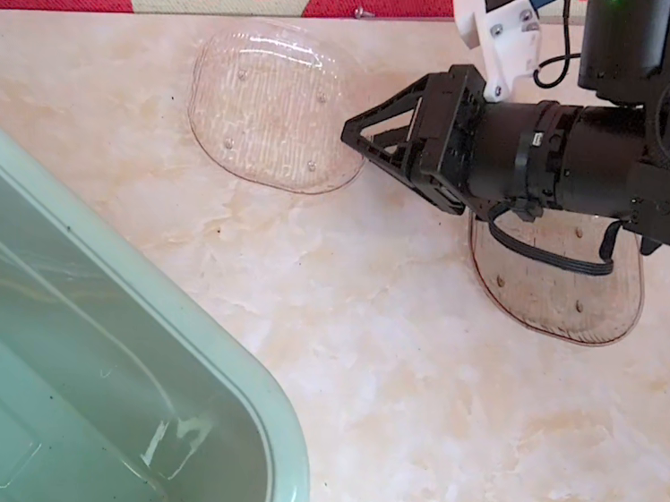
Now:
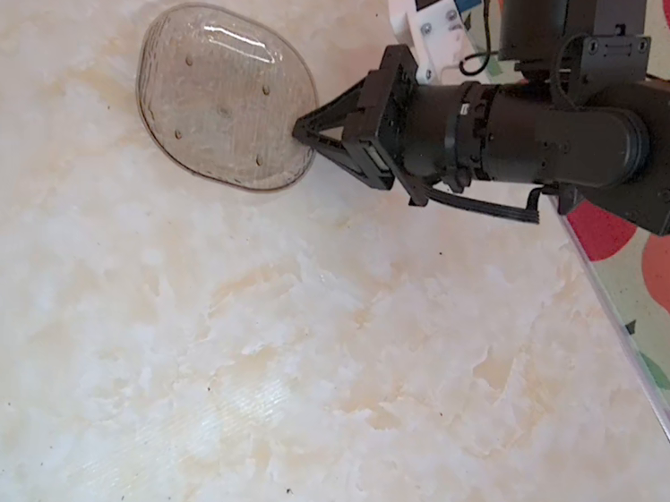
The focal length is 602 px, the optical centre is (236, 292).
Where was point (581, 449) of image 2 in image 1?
out of view
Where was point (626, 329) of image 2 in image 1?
out of view
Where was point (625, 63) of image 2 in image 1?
moved
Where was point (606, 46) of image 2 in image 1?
moved
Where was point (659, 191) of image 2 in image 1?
moved
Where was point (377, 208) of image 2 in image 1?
out of view
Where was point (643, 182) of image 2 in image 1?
moved
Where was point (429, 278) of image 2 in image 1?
out of view
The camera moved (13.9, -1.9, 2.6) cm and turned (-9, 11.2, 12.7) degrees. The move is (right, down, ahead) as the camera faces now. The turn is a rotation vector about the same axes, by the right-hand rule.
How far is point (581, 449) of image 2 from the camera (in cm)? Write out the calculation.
Match in image 1: out of view, so can't triangulate
Depth ≈ 49.1 cm
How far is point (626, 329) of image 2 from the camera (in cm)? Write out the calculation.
Match in image 1: out of view, so can't triangulate
Depth ≈ 60.2 cm
